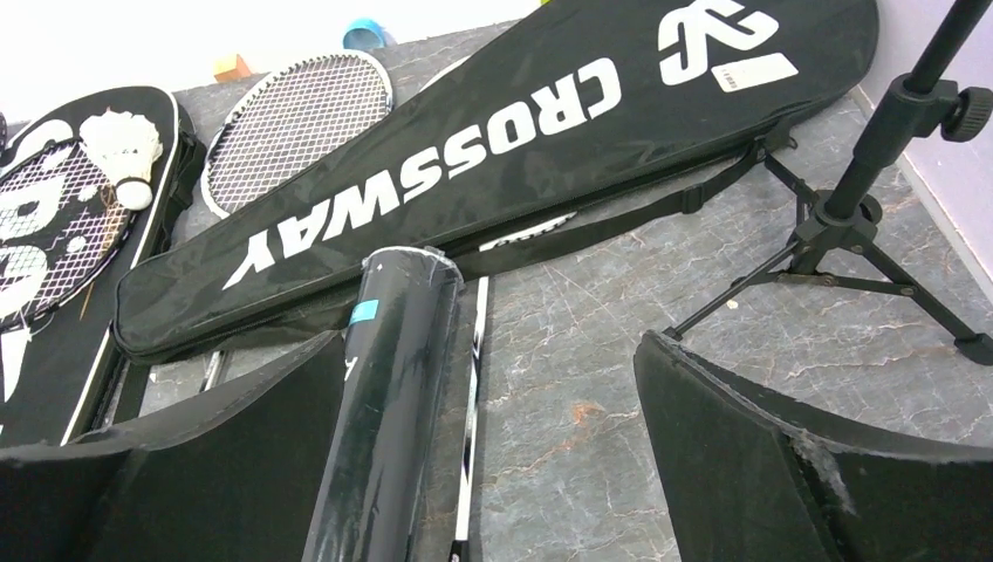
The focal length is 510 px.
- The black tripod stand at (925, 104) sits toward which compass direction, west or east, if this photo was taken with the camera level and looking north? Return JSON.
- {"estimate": "east"}
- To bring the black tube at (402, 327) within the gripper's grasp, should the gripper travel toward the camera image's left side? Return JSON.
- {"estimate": "yes"}
